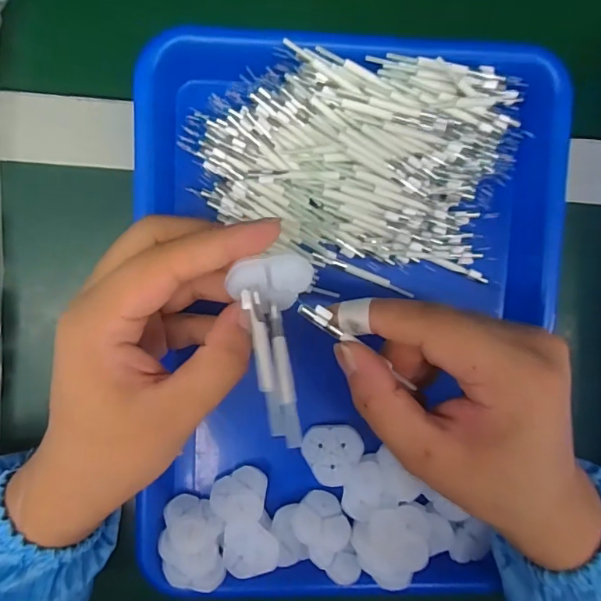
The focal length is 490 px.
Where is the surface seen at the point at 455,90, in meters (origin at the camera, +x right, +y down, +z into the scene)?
(0.086, -0.118, 0.287)

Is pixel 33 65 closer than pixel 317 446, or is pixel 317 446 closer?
pixel 317 446

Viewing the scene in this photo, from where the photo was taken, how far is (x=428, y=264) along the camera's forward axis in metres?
0.314

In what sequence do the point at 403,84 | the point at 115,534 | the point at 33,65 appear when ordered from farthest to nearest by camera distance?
the point at 33,65, the point at 403,84, the point at 115,534

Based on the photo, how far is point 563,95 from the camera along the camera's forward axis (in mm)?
297

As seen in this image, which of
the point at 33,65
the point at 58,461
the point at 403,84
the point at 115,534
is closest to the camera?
the point at 58,461

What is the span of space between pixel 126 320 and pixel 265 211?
0.126 m

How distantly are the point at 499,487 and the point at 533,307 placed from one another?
0.445 ft

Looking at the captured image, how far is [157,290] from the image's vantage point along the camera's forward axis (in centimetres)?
19.2

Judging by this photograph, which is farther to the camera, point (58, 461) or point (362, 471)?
point (362, 471)

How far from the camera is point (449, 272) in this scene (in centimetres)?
31.9

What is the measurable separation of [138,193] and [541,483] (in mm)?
247

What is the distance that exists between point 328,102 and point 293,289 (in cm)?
12.4

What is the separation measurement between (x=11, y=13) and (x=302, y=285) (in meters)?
0.243

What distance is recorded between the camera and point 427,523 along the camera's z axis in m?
0.295

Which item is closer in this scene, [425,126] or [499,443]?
[499,443]

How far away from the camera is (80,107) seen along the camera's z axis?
30.4 cm

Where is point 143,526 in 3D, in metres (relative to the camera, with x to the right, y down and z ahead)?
(-0.095, 0.136, 0.280)

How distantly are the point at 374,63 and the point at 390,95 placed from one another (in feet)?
0.069

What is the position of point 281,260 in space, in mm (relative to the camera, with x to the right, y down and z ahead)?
(-9, -17, 207)

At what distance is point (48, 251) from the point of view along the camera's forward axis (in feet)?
1.008

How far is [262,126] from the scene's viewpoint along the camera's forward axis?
270 mm

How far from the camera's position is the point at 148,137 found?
27.2cm
